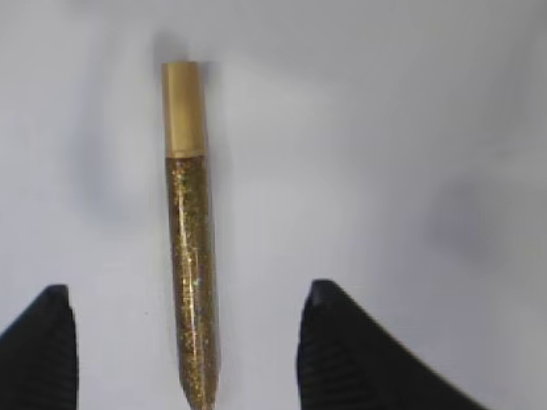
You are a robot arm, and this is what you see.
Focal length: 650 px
[request] How much further along its pointing direction must the tool tip go to reach the level of the gold glitter glue tube at (189, 193)?
[reply] 3.8 inches
[request] Verify: TCP axis passes within 1.5 inches of the gold glitter glue tube at (189, 193). Write 1 for yes and 0 for no.
[reply] 1
